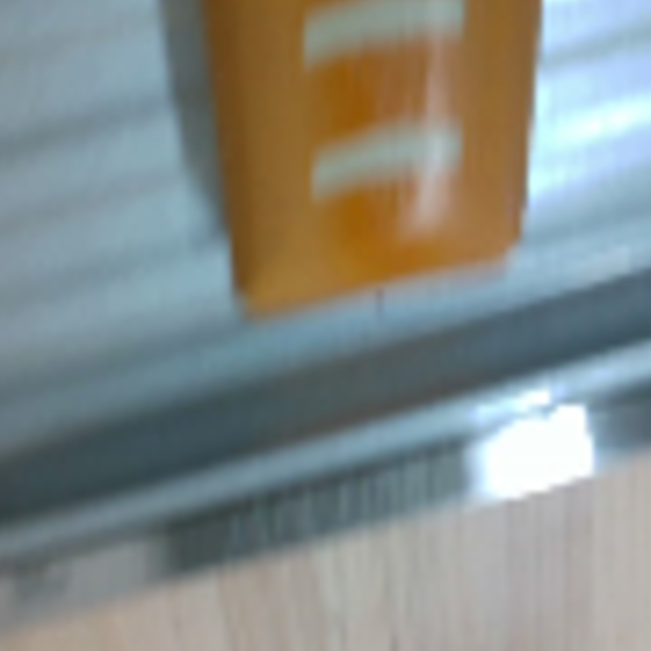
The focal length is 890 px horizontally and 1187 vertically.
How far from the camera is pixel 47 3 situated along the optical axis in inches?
5.89

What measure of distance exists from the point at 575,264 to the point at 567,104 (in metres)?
0.02

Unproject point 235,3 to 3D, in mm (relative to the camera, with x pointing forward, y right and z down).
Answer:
(124, -13, -33)

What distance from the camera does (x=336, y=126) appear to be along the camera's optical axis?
127mm

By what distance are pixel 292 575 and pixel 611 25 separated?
0.18 meters

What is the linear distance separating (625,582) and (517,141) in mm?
220

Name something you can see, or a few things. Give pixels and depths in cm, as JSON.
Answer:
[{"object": "bread", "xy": [372, 83], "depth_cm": 12.4}, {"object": "ridged grey pan", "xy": [32, 227], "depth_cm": 16.6}]

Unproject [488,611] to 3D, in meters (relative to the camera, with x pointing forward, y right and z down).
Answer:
(0.314, 0.056, 0.075)

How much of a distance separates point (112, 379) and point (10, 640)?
137mm

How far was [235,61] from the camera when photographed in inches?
5.03

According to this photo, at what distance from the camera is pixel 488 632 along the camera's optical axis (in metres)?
0.32

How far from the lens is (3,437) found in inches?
6.91

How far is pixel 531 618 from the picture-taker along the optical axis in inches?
12.55

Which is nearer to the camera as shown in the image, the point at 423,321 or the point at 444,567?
the point at 423,321

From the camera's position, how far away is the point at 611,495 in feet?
0.99

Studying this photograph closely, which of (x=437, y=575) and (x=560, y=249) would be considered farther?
(x=437, y=575)

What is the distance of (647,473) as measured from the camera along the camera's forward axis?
303 mm

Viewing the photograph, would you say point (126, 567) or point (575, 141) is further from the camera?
point (126, 567)
